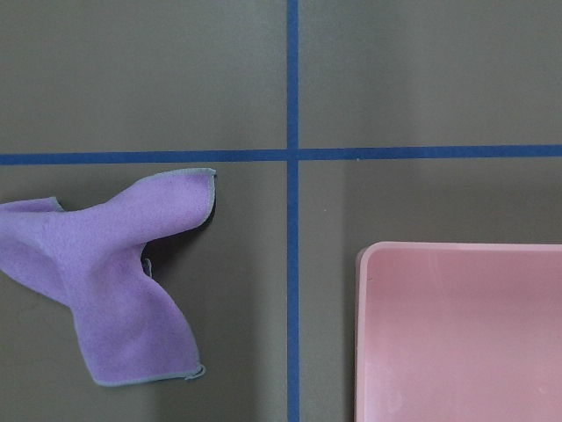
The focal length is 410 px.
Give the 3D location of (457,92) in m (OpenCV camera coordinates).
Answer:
(0.151, -0.101, 0.350)

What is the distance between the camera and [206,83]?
36.3 cm

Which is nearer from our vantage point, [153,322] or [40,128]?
[153,322]

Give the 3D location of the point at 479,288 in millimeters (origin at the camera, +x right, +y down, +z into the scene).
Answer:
(165, 66, 339)

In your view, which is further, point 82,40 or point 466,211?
point 82,40

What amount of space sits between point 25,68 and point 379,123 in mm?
328

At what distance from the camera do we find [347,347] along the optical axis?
0.348 m

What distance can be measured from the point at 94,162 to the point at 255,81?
16.3cm

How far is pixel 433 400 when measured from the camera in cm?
33.9

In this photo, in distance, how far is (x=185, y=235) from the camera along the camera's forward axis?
36.1 cm

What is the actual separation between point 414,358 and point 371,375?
3.9cm

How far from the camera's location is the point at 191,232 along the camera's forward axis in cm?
36.1

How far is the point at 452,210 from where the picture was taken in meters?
0.347

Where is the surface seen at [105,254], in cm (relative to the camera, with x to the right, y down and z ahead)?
(-12.8, 3.3, 29.5)

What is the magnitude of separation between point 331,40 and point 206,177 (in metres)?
0.163

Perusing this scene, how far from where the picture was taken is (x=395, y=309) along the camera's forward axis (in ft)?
1.128

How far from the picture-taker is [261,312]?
0.354 metres

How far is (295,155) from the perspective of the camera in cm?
35.7

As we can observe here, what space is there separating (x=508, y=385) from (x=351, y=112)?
0.263 metres

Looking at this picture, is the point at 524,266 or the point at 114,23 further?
the point at 114,23

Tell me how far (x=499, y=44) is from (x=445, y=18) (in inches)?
2.01
